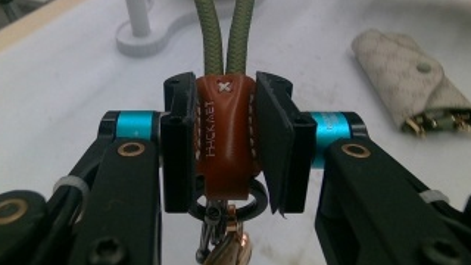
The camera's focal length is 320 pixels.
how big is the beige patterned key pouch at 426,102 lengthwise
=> 11.1 centimetres
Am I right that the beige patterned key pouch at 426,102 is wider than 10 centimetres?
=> no
